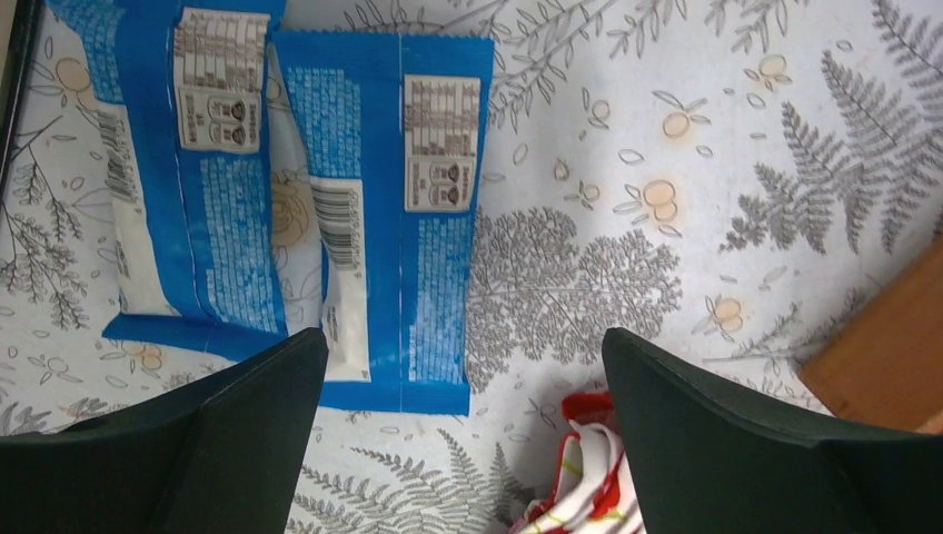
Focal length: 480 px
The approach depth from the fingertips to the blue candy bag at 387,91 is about 5.7 cm.
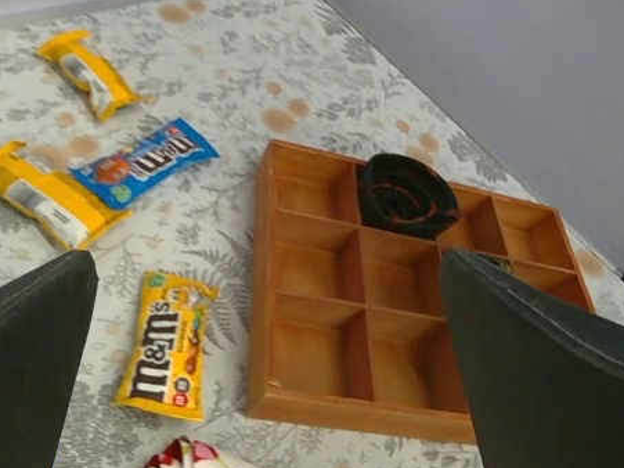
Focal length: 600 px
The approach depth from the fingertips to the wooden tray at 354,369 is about 11.5 cm.
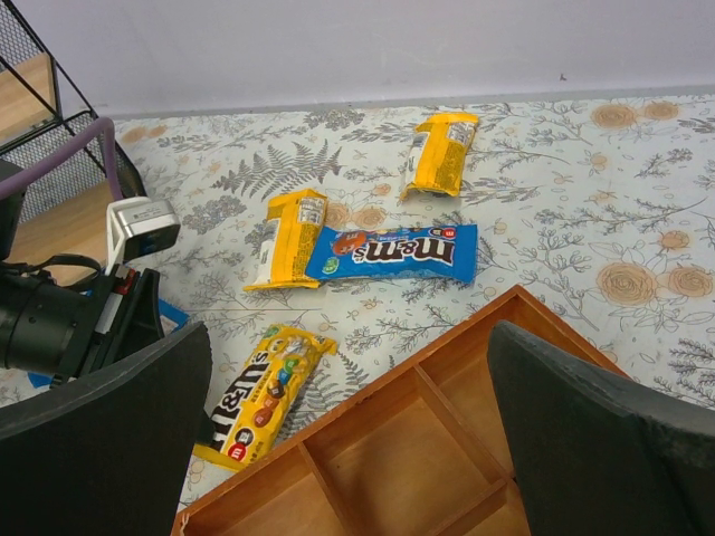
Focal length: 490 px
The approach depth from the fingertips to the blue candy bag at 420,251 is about 17.9 cm.
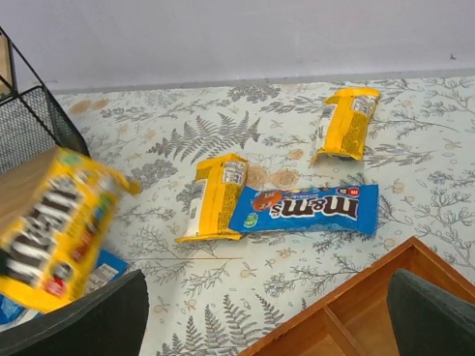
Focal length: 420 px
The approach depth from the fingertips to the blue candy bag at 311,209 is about 18.1 cm.
